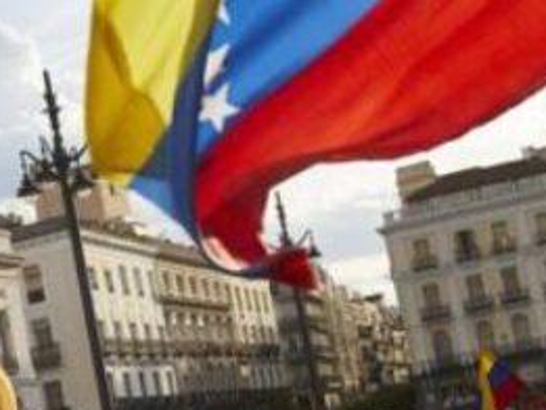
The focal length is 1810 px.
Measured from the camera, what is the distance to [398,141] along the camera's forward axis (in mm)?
5604

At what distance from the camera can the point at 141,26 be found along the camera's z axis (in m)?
5.73

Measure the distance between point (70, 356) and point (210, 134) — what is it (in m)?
69.8

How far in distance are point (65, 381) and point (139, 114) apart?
2755 inches

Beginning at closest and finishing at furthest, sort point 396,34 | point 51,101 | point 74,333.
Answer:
1. point 396,34
2. point 51,101
3. point 74,333

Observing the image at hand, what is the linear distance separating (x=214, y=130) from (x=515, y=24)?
102 centimetres

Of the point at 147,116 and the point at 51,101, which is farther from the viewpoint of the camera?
the point at 51,101

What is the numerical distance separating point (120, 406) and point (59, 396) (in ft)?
11.1

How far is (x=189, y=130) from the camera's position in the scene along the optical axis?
5.63 m

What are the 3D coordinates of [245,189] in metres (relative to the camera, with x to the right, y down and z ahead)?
(-0.09, -0.05, 5.76)

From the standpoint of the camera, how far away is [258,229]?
5643 mm

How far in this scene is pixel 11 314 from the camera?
59.0m

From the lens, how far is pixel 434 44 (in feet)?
18.5

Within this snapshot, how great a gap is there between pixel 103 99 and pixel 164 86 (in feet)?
0.66

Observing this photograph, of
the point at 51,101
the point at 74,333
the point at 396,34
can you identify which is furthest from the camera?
the point at 74,333

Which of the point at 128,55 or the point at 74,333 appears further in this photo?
the point at 74,333

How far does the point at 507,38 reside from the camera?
5.52m

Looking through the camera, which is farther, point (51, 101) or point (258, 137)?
point (51, 101)

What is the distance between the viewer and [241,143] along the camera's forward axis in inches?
228

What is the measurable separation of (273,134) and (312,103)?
165 millimetres

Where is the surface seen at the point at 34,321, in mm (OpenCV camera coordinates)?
(-9952, 4851, 75344)

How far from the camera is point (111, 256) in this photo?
78.6 m

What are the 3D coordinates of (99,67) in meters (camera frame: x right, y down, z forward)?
(-0.56, -0.44, 5.79)
